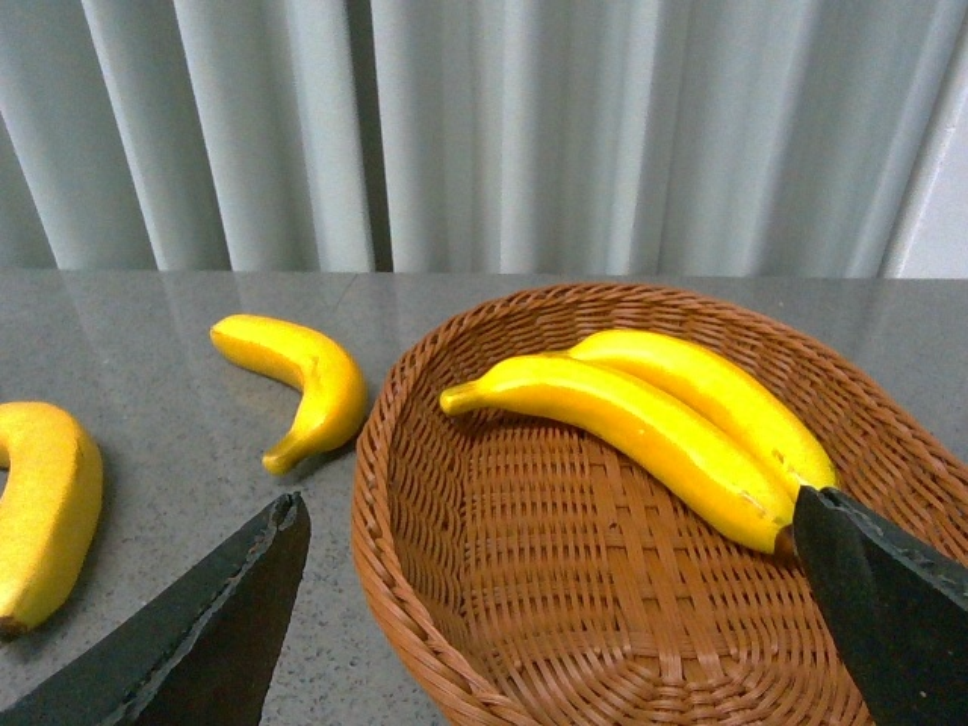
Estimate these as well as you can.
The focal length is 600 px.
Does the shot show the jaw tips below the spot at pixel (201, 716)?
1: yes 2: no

2

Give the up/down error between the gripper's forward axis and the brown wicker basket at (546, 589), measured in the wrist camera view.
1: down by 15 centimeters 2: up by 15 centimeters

1

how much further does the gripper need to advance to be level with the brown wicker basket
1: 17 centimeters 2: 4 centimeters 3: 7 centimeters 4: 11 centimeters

4

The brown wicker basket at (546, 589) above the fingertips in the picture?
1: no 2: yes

1

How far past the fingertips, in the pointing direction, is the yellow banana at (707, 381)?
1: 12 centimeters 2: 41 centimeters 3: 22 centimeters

3

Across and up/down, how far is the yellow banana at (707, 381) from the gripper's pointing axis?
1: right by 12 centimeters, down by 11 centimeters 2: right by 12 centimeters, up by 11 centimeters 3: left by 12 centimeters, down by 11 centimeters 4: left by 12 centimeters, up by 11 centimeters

1

